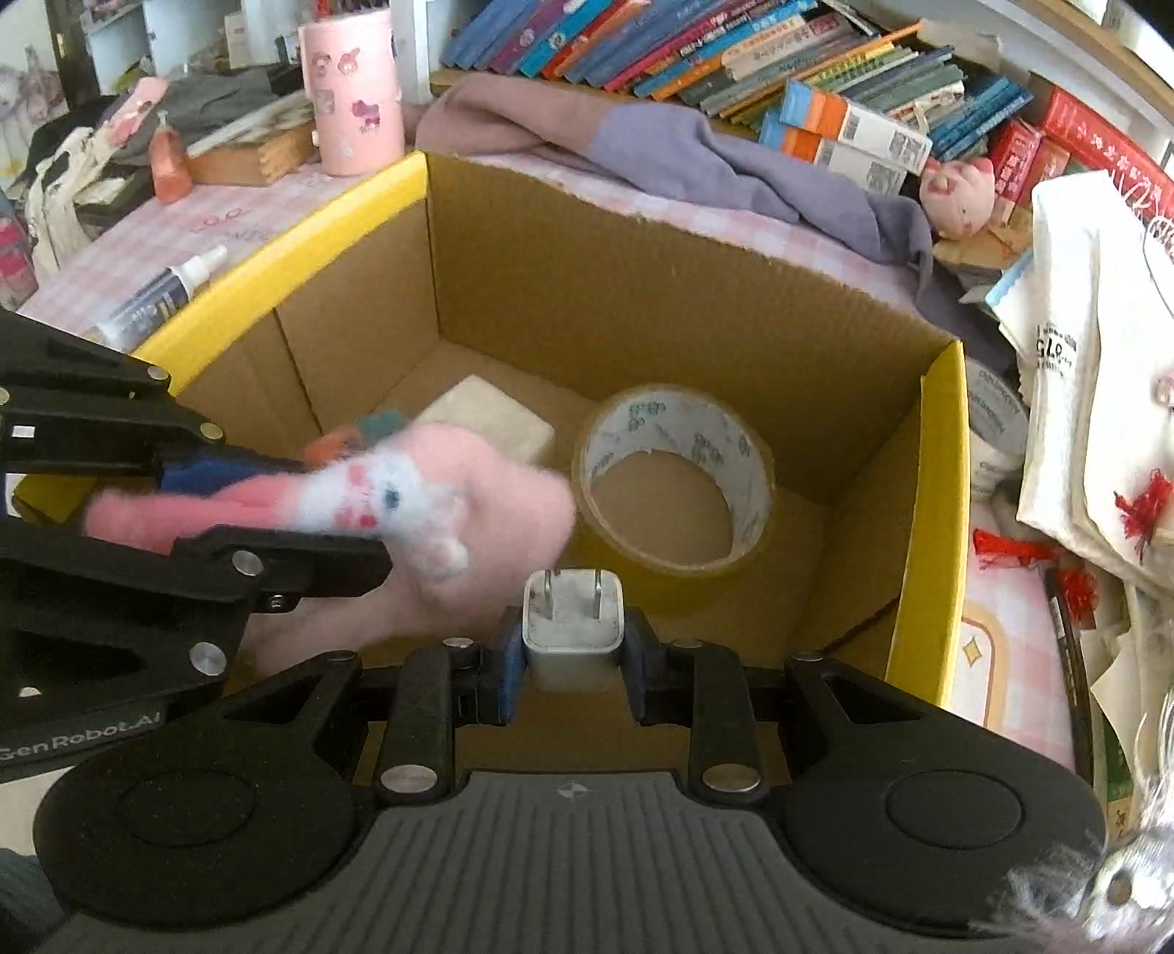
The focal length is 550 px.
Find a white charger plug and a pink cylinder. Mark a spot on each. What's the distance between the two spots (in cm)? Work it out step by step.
White charger plug: at (572, 610), depth ~ 12.4 cm
Pink cylinder: at (348, 54), depth ~ 32.4 cm
Difference in the image plane ~ 43.4 cm
Depth difference = 32.4 - 12.4 = 20.0 cm
Distance = sqrt(difference in the image plane**2 + depth difference**2) = sqrt(43.4**2 + 20.0**2) = 47.8 cm
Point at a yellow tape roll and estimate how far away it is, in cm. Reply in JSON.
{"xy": [666, 419], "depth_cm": 23.7}
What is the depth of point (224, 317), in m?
0.152
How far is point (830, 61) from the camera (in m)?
0.357
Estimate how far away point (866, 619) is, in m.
0.144
